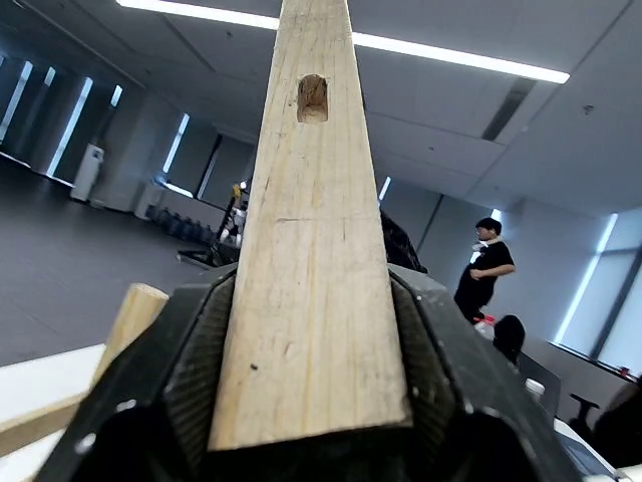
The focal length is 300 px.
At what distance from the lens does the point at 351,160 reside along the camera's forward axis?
0.103 m

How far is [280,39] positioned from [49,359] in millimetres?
599

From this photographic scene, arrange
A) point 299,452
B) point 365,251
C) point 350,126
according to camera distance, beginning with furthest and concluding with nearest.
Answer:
point 350,126, point 365,251, point 299,452

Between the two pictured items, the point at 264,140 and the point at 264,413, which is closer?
the point at 264,413

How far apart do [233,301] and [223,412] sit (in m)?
0.026

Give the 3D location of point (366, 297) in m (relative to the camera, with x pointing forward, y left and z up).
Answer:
(0.075, -0.011, -0.010)

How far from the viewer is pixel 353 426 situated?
0.199 ft

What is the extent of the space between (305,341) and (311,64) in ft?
0.380

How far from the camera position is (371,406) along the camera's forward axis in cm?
6.2

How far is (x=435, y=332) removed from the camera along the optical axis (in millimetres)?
61

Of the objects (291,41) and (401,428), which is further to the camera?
(291,41)

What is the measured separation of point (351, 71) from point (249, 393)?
124 mm

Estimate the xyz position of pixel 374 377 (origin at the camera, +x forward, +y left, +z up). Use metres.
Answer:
(0.065, -0.012, -0.026)

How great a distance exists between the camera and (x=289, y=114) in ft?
0.376

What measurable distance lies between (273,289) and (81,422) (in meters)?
0.043

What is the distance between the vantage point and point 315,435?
6.0 cm

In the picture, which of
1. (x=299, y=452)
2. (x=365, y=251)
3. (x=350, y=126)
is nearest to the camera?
(x=299, y=452)

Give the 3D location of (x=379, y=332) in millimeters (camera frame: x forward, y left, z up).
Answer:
(70, -14, -18)

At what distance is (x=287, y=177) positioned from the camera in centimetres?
9.9

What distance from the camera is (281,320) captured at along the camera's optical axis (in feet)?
0.240

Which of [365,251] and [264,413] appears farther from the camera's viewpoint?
[365,251]

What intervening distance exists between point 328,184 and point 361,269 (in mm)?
33

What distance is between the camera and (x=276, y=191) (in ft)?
0.317
